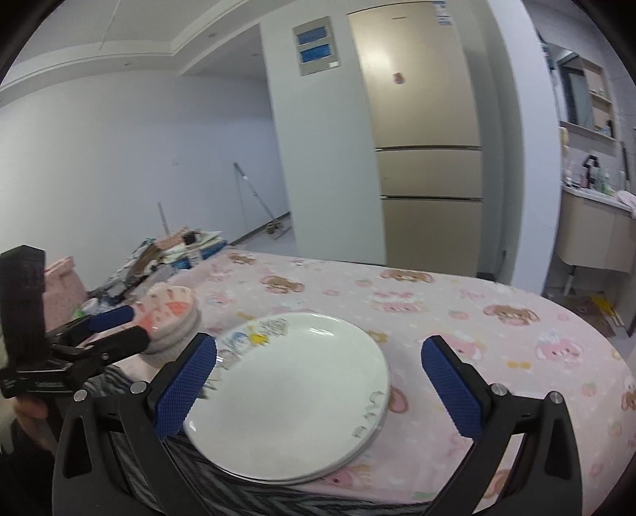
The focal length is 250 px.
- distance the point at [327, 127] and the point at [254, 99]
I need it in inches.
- ~88.1 in
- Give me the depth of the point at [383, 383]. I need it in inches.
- The depth is 7.4 in.
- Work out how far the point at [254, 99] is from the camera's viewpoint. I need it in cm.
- 297.4 cm.
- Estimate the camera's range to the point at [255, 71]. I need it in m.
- The camera is 2.630 m from the point at [255, 71].
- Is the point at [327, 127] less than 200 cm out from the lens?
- yes
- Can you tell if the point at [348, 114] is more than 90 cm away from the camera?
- yes
